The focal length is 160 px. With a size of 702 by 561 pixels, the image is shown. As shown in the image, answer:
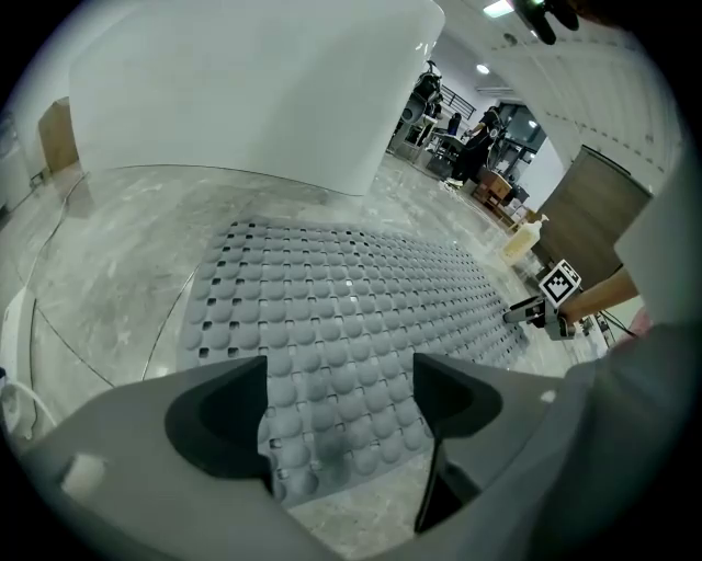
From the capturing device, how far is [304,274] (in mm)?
217

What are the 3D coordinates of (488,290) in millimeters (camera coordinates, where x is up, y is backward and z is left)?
(-35, -373, -390)

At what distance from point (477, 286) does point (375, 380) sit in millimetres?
381

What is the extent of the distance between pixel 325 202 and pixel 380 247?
0.174m

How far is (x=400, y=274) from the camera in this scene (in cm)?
28.2

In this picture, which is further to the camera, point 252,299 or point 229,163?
point 229,163

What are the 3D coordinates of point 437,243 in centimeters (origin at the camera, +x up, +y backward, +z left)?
(9.7, -42.7, -25.4)

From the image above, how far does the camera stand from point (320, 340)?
0.169 metres

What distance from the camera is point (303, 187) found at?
38.9cm

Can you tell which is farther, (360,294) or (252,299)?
(360,294)

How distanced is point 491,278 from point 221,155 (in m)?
0.894

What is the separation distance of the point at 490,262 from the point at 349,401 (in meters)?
0.720

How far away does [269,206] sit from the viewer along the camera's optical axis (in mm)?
295

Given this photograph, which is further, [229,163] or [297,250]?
[229,163]

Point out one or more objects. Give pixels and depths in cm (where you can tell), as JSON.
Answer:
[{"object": "curved white wall", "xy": [253, 89]}, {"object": "mat", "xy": [351, 319], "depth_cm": 19.7}]

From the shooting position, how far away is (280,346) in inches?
5.96

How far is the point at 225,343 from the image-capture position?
13.3 centimetres

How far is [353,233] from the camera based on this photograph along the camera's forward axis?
0.311m
